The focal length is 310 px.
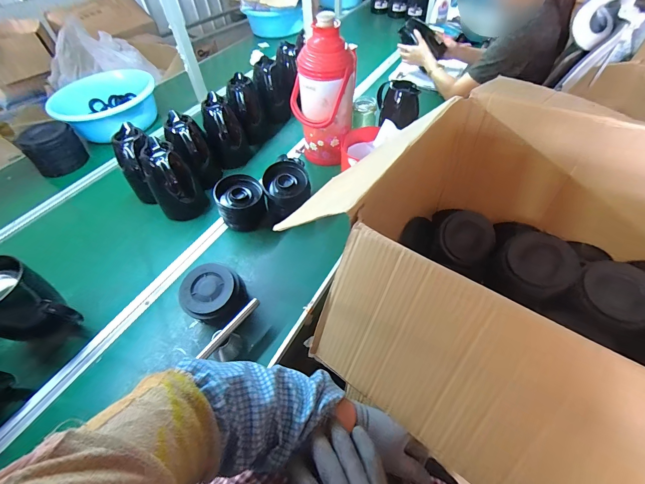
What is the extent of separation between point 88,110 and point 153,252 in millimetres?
817

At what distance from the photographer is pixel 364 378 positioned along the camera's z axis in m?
0.433

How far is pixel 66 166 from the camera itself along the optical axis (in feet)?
3.580

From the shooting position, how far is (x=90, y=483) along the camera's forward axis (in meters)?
0.201

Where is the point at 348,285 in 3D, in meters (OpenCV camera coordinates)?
(0.036, 0.062, 0.435)

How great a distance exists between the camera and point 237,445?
0.322 metres

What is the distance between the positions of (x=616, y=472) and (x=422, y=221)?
0.548 meters

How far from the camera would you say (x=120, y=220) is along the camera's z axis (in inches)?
35.48

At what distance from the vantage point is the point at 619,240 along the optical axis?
25.51 inches

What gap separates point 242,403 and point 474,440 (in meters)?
0.265

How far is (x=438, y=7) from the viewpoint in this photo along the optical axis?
1.689m

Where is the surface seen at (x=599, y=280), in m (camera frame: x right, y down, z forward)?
(0.491, 0.068, 0.550)

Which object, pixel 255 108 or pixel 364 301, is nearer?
pixel 364 301

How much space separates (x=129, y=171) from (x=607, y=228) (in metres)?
1.173

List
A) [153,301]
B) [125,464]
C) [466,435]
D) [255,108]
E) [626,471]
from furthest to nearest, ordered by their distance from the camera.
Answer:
[255,108] → [153,301] → [466,435] → [626,471] → [125,464]

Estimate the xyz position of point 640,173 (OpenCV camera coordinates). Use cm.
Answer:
(58.2, -12.6, 56.8)

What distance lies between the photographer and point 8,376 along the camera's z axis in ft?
1.993

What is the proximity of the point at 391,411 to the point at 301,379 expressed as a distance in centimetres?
13.5

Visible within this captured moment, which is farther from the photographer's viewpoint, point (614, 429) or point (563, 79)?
point (563, 79)

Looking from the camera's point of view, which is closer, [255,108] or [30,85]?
[255,108]

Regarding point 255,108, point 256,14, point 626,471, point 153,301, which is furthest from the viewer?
point 256,14

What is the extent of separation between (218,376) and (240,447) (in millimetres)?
74

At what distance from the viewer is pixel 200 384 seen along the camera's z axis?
326 mm
